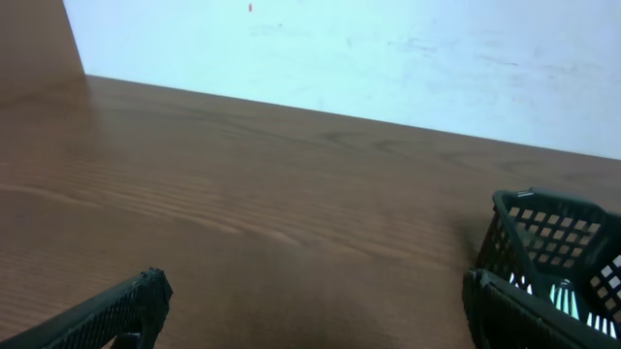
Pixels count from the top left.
from the fingertips, is the black basket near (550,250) under 600mm away
Yes
